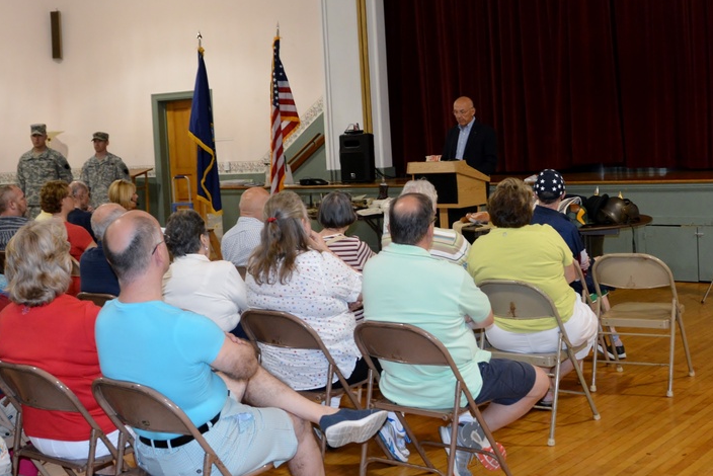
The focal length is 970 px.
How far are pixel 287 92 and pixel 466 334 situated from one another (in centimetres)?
636

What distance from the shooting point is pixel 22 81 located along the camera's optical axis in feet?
41.0

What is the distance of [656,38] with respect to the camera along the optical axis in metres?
9.18

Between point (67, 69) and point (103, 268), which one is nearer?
point (103, 268)

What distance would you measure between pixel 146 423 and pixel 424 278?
3.98 feet

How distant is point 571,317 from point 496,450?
100 centimetres

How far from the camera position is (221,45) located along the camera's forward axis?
11.6 m

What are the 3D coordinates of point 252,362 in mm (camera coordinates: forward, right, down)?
(2935, -314, 375)

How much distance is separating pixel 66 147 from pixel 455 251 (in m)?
9.44

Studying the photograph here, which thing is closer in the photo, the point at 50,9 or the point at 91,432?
the point at 91,432

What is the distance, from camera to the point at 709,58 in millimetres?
8985

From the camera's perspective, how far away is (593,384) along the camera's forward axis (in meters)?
5.14

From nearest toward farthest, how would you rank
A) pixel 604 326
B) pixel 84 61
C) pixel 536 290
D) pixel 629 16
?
pixel 536 290 → pixel 604 326 → pixel 629 16 → pixel 84 61

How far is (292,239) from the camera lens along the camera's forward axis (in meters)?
3.97

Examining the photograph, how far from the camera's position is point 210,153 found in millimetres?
8882

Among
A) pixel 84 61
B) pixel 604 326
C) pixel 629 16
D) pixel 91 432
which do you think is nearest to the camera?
pixel 91 432

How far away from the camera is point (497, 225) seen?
4.50 m

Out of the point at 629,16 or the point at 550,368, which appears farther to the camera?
the point at 629,16

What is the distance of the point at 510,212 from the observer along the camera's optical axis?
441 centimetres

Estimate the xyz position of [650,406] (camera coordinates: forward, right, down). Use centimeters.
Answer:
(483, 144, 82)

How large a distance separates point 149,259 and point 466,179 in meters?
4.91

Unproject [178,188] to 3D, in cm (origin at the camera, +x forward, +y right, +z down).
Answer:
(1233, -227, -63)

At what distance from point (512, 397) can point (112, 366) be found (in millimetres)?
1722
